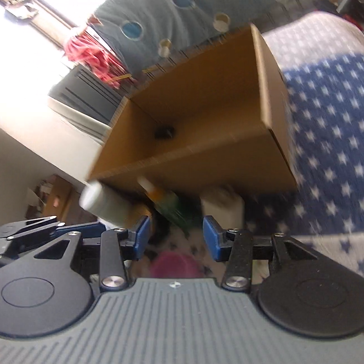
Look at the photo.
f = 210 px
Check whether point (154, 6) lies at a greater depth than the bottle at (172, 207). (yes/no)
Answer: Yes.
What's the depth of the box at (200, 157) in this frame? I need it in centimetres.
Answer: 20.9 cm from the camera.
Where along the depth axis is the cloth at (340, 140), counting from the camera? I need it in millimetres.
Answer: Close to 216 mm.
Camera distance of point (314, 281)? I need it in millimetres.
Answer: It's roughly 51 mm from the lens.
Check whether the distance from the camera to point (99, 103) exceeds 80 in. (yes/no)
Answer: No.
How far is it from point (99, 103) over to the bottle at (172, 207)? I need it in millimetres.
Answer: They're about 1471 mm apart.
